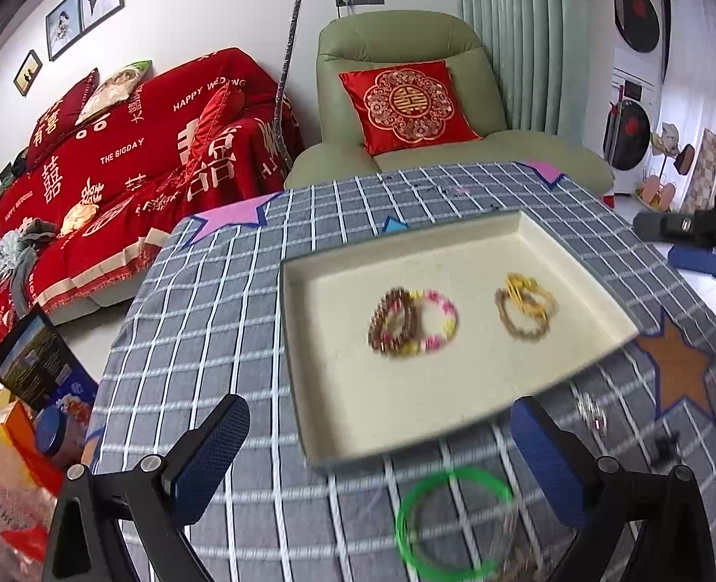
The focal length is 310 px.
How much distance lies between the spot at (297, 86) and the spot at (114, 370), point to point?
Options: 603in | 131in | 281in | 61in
61in
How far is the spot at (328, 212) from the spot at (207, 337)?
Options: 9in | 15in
9in
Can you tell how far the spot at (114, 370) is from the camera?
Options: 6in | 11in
11in
